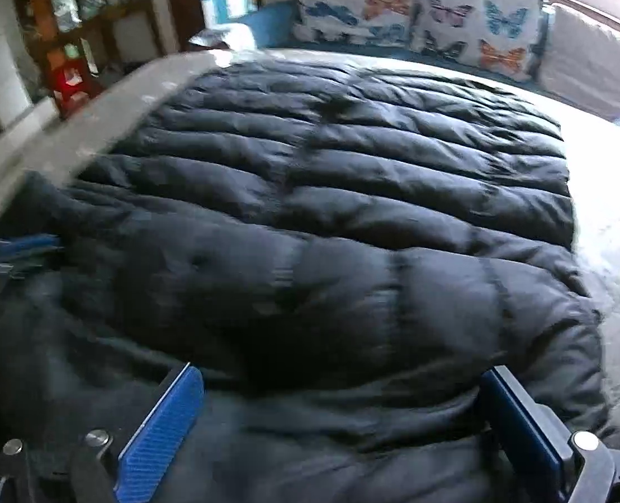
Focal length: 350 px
From this vantage point, how far off is the spot at pixel (72, 104)?
97.8 inches
Camera-to-spot at pixel (177, 397) range?
3.5 inches
depth check: the spot at pixel (495, 323) beyond the spot at pixel (207, 494)? Yes or no?
Yes
the depth at the spot at pixel (522, 139)?
9.7 inches
